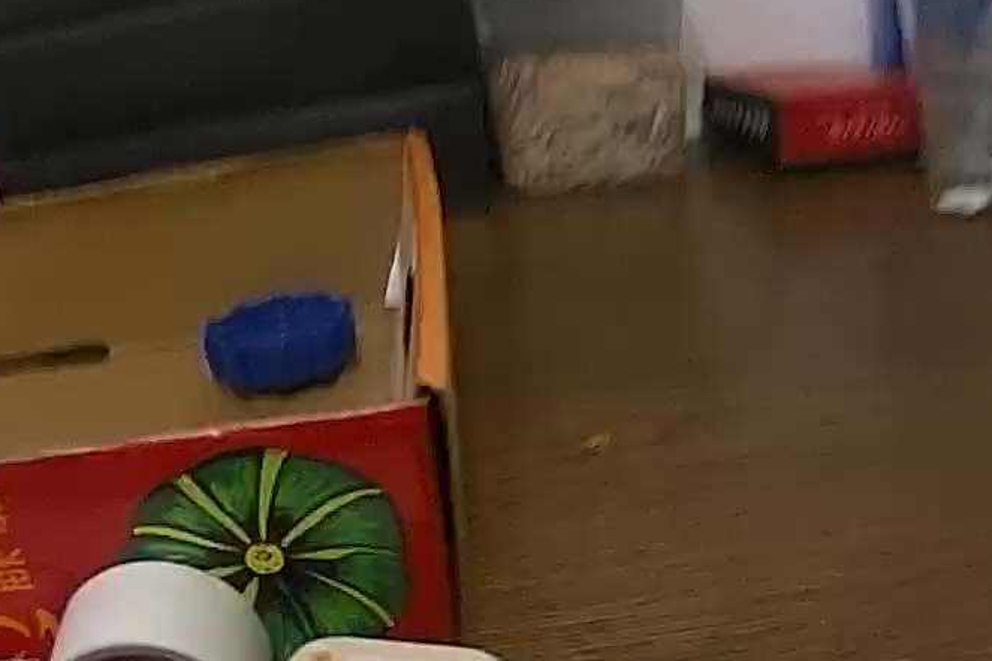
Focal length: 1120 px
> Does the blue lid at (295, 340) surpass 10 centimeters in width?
Nope.
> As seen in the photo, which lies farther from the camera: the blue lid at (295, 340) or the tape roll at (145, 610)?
blue lid
